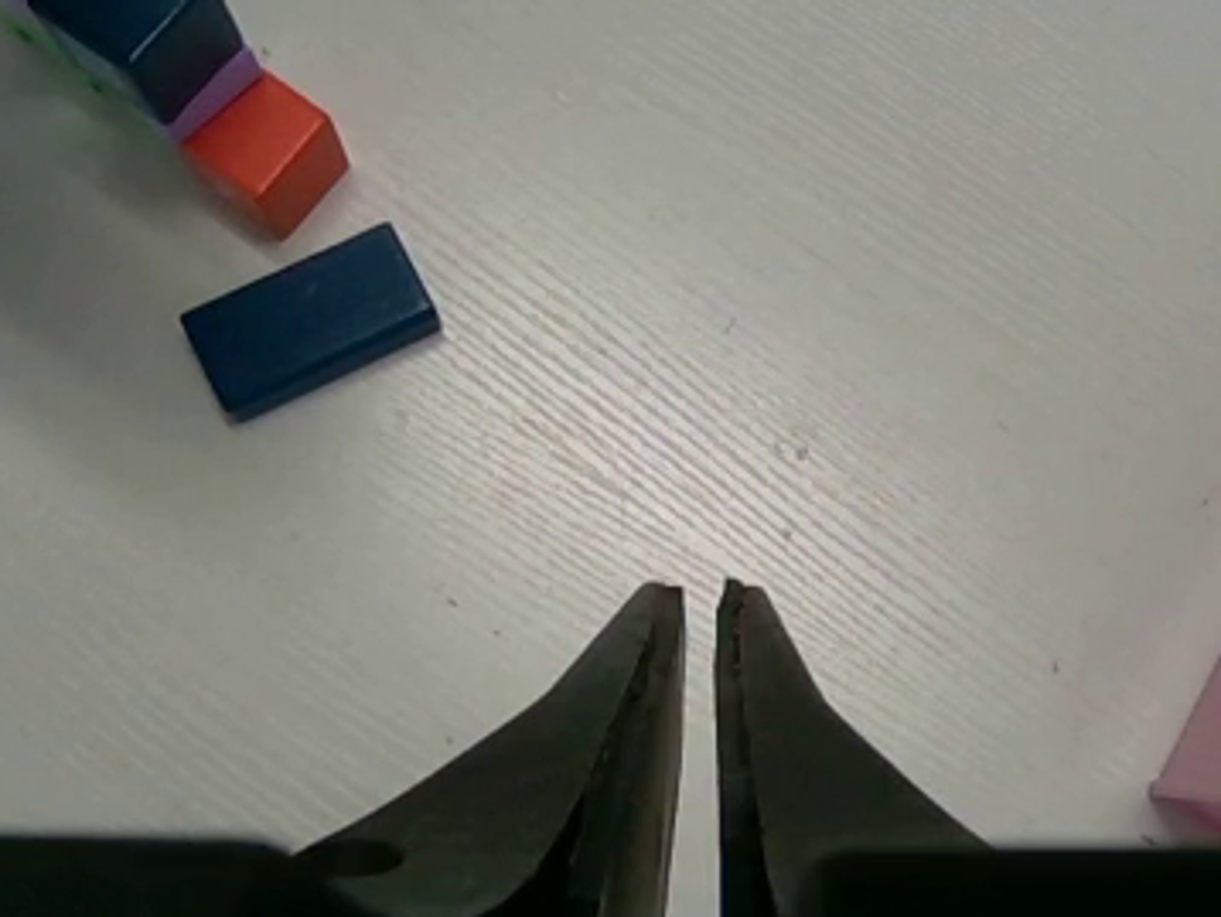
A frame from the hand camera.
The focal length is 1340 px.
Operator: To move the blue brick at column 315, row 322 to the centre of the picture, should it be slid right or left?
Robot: right
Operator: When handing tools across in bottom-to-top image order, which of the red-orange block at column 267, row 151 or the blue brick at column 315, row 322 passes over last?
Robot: the red-orange block
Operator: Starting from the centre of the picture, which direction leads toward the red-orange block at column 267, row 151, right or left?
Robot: left
